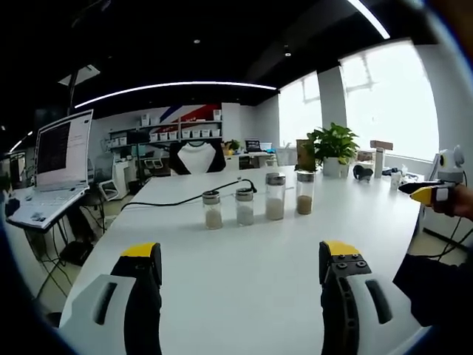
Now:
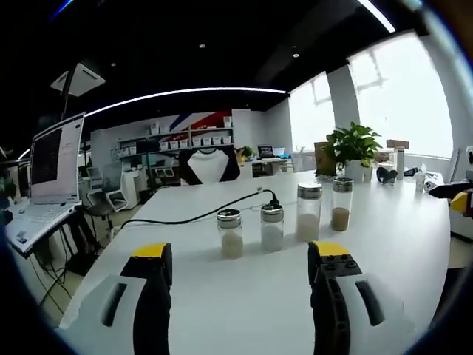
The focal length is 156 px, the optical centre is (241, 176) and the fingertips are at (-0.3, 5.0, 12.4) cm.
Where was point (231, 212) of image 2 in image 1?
[213, 193]
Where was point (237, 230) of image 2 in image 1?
[217, 206]
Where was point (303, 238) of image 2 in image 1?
[271, 217]
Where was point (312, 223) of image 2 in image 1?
[278, 206]
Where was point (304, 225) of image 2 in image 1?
[272, 207]
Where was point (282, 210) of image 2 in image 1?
[252, 193]
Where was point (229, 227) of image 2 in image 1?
[211, 203]
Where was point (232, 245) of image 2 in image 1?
[213, 217]
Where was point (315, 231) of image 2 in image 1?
[280, 212]
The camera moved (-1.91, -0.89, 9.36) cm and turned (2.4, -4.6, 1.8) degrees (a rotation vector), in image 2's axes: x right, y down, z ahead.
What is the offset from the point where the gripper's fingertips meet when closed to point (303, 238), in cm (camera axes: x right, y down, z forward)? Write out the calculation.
Same point in image 1: (271, 217)
Lens distortion: too large to triangulate
Depth: about 29.9 cm
Right of the camera: about 13.4 cm
Down from the camera: about 13.5 cm
Offset = (right, down, depth) - fingertips = (13.4, 13.5, 29.9) - (-0.3, 5.0, 12.4) = (13.7, 8.5, 17.5) cm
Between the fingers? no
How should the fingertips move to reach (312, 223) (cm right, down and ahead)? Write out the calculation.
Same point in image 1: (278, 206)
Lens distortion: too large to triangulate
Depth: about 29.3 cm
Right of the camera: about 15.1 cm
Down from the camera: about 10.1 cm
Offset = (right, down, depth) - fingertips = (15.1, 10.1, 29.3) - (-0.3, 5.0, 12.4) = (15.4, 5.1, 16.9) cm
Between the fingers? no
